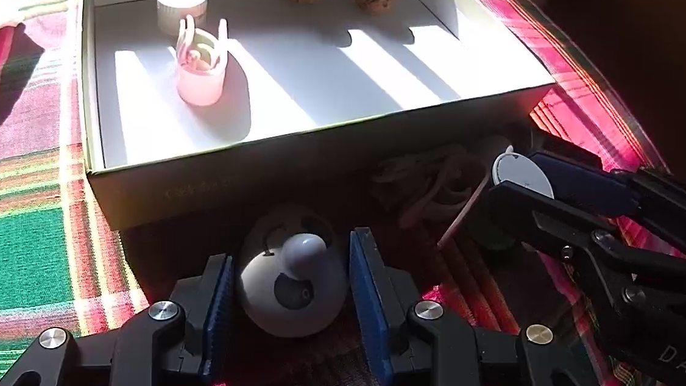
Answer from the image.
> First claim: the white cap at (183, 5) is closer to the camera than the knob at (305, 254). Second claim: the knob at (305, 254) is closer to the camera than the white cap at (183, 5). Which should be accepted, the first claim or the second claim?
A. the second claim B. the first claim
A.
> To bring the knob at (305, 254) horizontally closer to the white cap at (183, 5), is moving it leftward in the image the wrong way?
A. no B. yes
A.
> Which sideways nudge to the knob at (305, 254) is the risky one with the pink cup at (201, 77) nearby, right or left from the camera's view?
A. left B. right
A.
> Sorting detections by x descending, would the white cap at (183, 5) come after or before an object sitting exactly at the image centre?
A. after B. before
A.
